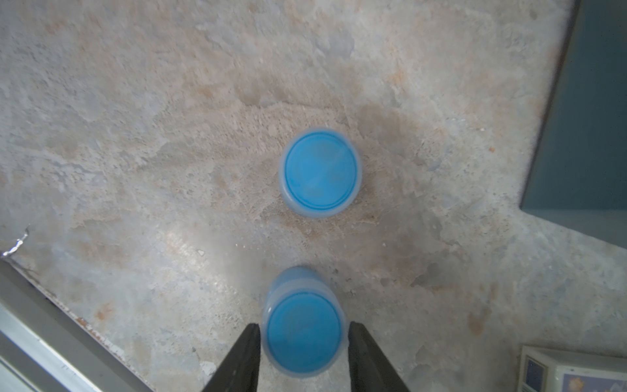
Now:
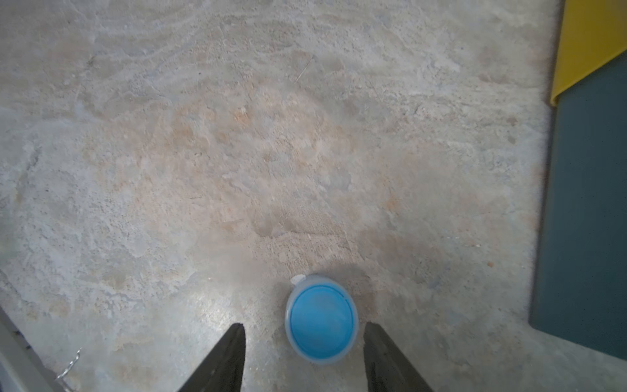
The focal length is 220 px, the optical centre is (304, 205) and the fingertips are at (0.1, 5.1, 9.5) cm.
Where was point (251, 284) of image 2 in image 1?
[236, 159]
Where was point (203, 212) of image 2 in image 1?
[173, 71]
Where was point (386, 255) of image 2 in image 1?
[387, 134]
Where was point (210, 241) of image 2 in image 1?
[184, 107]
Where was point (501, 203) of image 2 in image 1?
[512, 86]
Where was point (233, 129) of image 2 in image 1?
out of view
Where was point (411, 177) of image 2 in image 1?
[422, 49]
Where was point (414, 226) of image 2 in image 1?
[420, 104]
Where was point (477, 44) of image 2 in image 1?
out of view
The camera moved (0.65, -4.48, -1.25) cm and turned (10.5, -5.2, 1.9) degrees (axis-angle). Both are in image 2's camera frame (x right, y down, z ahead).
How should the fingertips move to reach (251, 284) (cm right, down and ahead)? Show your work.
Same point in image 1: (236, 159)
Lens distortion: small, but non-square pixels can throw off triangulation
Depth ≈ 13.4 cm
Right of the camera ≈ -3.2 cm
Down from the camera ≈ 4.5 cm
From the fingertips = (right, down, depth) − fingertips = (-3.2, 4.5, 13.4) − (0.1, 5.1, 9.5) = (-3.3, -0.6, 3.9) cm
Would closing now pinch that exact spot? no
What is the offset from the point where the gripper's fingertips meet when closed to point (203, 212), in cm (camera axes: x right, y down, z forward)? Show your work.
Same point in image 1: (173, 71)
Lens distortion: small, but non-square pixels can throw off triangulation
Depth ≈ 14.4 cm
Right of the camera = (x − centre x) × depth ÷ focal length = (203 − 304) × 14.4 ÷ 220 = -6.6 cm
Down from the camera = (y − centre y) × depth ÷ focal length = (212 − 205) × 14.4 ÷ 220 = 0.5 cm
From the fingertips = (right, down, depth) − fingertips = (-6.6, 0.5, 14.4) − (0.1, 5.1, 9.5) = (-6.7, -4.6, 4.9) cm
Would closing now pinch that exact spot? no
